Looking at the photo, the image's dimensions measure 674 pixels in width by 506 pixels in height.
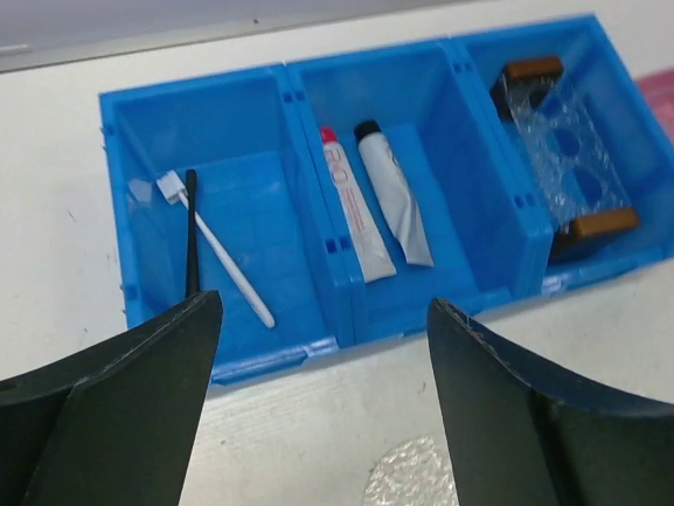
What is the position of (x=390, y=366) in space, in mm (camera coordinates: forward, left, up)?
(410, -48, -101)

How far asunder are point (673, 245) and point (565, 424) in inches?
16.62

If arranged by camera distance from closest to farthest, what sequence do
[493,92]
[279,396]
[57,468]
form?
[57,468] < [279,396] < [493,92]

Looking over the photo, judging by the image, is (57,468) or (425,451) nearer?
(57,468)

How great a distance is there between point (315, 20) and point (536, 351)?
17.88 inches

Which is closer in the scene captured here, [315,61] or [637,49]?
[315,61]

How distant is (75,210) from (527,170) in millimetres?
438

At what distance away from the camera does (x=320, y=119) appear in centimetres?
44.5

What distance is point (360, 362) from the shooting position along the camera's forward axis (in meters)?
0.409

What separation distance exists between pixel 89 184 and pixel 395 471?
0.392 meters

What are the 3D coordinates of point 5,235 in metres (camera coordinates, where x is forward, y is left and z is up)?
(0.426, 0.311, 0.016)

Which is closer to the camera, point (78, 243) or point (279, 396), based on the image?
point (279, 396)

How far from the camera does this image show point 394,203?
0.434m

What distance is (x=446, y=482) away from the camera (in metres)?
0.380

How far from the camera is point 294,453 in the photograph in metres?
0.379

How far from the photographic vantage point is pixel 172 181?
0.435 metres

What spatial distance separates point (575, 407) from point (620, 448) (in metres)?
0.016

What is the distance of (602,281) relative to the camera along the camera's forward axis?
0.432 metres

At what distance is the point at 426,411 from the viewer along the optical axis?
1.306 ft

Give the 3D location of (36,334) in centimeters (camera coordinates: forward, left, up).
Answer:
(39.7, 26.2, -7.1)

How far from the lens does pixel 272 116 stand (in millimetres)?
420

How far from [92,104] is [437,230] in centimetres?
38.5

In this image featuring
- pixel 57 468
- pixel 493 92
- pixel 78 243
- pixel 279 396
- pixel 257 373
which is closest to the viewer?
pixel 57 468
